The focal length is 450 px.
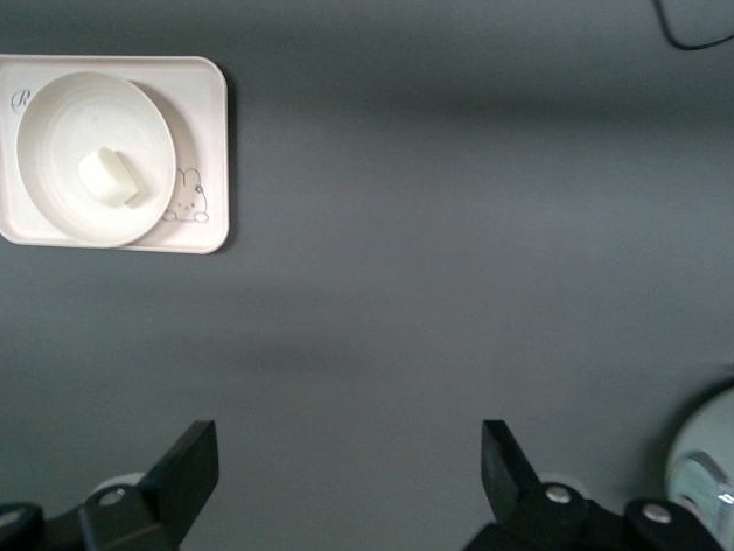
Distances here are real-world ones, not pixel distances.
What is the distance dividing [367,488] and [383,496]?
0.024 m

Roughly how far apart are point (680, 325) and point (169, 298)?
607mm

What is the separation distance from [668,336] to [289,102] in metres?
0.506

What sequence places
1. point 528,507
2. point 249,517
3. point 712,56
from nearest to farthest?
point 528,507
point 712,56
point 249,517

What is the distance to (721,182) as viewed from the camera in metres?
0.475

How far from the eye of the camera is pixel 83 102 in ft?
1.753

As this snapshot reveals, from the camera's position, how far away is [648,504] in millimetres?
99

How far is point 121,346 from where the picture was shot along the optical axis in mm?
585

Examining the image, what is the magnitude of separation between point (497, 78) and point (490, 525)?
48.7 centimetres

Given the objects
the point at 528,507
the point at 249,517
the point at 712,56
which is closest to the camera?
the point at 528,507

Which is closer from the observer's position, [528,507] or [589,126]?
[528,507]

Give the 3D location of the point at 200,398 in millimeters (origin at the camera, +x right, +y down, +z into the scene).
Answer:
(-216, 160, 584)

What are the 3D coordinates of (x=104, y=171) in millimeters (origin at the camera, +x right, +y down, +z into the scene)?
(-306, -122, 525)

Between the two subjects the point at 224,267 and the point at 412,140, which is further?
the point at 224,267

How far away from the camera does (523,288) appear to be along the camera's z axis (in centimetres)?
51.6

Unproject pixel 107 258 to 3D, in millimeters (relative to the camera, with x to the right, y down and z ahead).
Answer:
(-326, -21, 568)

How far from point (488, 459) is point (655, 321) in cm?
46.9

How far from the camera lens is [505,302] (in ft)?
1.709

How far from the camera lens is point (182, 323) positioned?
570 millimetres

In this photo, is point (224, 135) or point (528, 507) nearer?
point (528, 507)

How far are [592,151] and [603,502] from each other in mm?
423

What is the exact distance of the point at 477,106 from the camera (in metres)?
0.489

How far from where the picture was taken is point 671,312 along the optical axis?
0.502 metres
